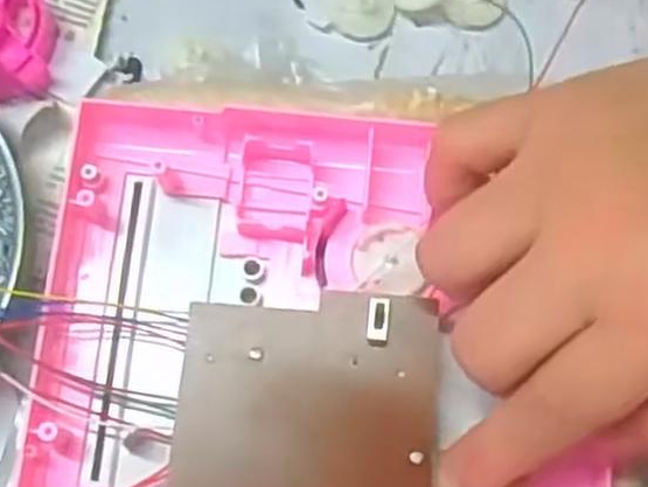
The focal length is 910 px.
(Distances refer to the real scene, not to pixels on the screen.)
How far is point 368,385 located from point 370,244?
1.78 inches

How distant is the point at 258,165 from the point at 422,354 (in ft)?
0.255

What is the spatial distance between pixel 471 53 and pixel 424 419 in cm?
14.4

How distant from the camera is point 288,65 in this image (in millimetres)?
323

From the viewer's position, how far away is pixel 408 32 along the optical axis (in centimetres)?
33.3

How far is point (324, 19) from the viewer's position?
336 millimetres

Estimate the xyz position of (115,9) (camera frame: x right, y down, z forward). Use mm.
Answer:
(-77, -86, 339)

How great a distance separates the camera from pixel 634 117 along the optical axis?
0.726 ft

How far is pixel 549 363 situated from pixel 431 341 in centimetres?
4.3

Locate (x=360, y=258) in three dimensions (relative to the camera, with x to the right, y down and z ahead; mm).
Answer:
(11, 5, 277)

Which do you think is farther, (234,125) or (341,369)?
(234,125)

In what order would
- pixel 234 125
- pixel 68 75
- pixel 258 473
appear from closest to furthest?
1. pixel 258 473
2. pixel 234 125
3. pixel 68 75

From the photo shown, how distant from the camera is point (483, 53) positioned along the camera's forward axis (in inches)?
13.06

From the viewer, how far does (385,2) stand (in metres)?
0.332

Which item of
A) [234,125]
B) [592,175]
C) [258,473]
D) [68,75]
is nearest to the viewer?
[592,175]

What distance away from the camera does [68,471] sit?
0.846 ft

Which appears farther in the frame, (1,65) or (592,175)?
(1,65)

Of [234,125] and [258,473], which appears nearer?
[258,473]

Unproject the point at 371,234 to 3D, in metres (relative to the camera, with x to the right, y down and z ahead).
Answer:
(0.015, -0.003, 0.278)

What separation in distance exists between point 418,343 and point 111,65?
0.156 meters

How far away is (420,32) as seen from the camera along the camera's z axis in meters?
0.333

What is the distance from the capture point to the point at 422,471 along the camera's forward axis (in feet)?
0.822

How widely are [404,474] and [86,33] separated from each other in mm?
196
